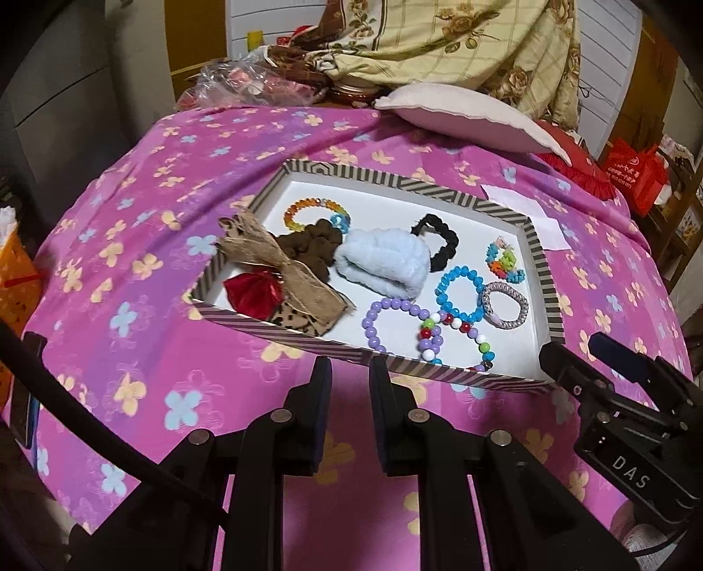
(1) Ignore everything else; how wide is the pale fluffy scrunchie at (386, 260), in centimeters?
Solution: 8.0
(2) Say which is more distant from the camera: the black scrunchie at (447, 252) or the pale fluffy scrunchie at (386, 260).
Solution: black scrunchie
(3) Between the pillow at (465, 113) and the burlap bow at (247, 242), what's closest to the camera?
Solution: burlap bow
